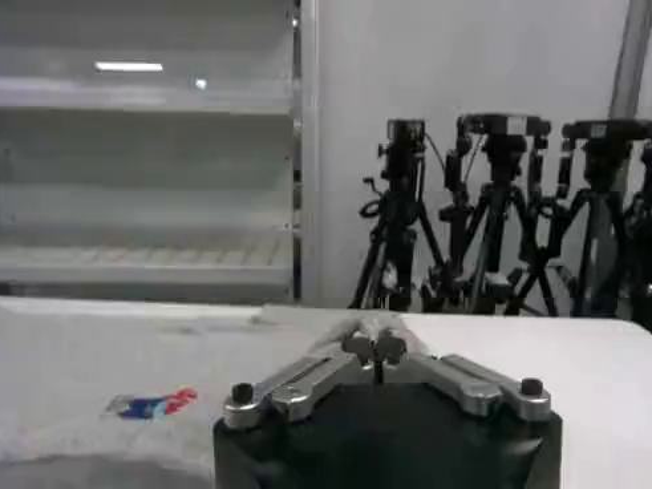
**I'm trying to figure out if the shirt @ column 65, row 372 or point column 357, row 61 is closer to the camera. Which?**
shirt @ column 65, row 372

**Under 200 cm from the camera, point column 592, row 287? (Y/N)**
Y

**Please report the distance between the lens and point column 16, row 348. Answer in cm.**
50.3

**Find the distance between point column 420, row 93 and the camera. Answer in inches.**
58.2

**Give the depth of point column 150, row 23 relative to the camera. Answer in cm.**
128.2

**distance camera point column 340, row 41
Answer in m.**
1.427

